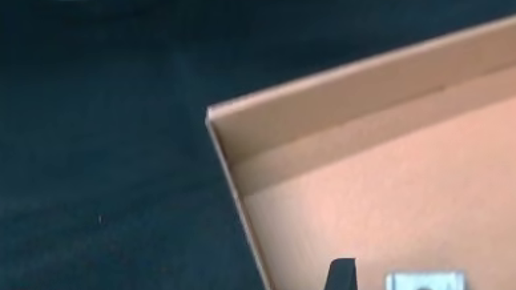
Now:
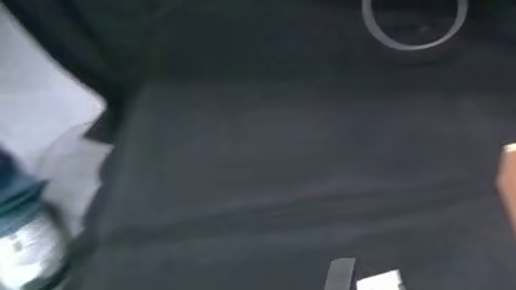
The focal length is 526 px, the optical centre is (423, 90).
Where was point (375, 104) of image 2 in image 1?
[35, 82]
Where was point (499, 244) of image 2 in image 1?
[214, 252]
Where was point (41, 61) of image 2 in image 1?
out of view
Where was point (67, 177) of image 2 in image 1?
out of view
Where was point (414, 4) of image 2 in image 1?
out of view
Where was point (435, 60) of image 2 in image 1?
[137, 8]
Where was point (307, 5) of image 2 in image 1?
out of view
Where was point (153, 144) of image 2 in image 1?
out of view
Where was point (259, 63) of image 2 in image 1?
out of view
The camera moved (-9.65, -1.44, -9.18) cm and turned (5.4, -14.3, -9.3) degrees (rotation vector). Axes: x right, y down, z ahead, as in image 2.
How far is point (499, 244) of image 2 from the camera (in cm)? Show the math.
In image 1: (214, 252)
Lens distortion: small
Corrected for the turn = (214, 252) rotated by (-5.4, 14.3, 9.3) degrees = (325, 270)
Disparity in x = 325 - 499 = -174 px
Pixels from centre = 325 - 423 = -98 px
Depth = (focal length * move right - pixels from centre * move ahead) / disparity = (526 * (-9.65) - (-98) * (-9.18)) / (-174) = (-5075.9 - 899.64) / (-174) = -5975.54 / (-174) = 34.3 cm
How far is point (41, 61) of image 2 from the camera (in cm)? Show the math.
In image 1: out of view, so can't triangulate
Depth by eye ≈ 148.5 cm
